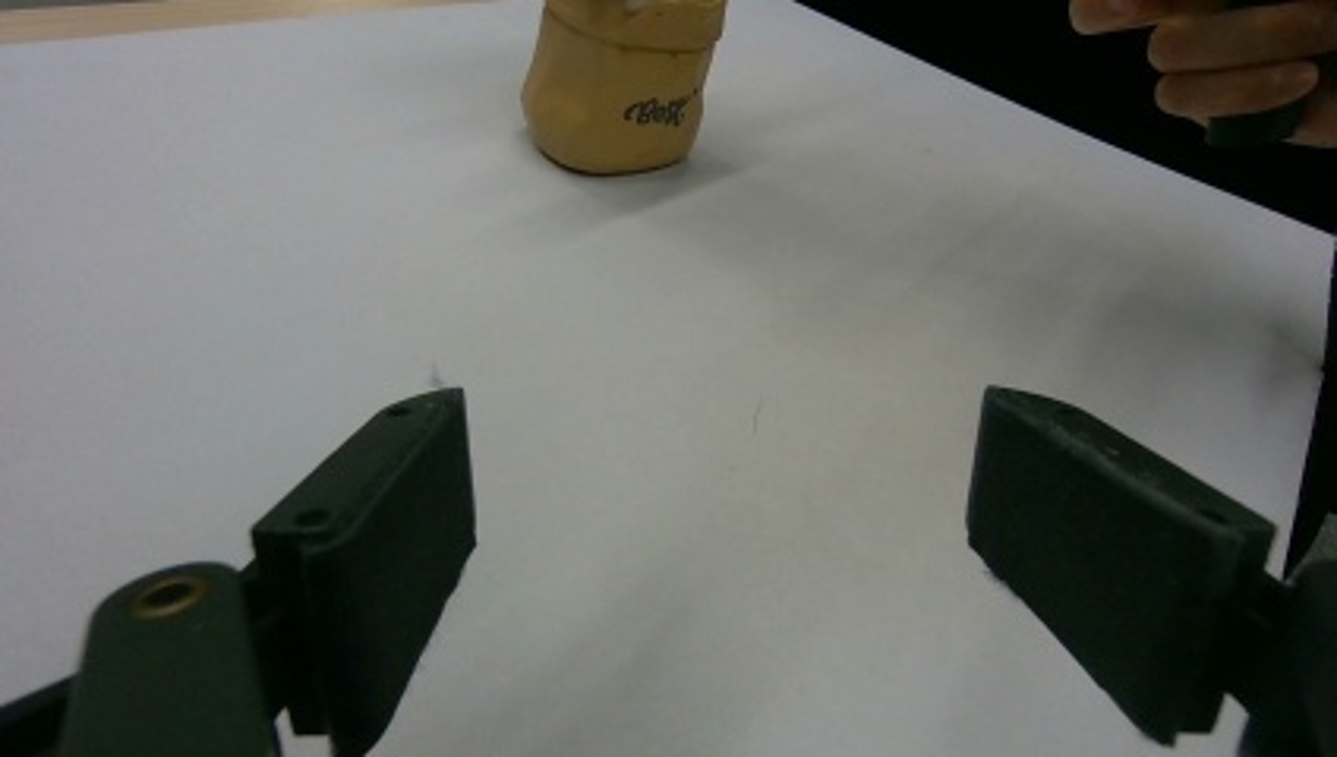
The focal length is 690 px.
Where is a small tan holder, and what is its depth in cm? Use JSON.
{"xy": [616, 83], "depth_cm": 28.7}
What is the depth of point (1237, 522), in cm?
6.5
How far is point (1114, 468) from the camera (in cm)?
7.6
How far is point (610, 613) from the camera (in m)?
0.168
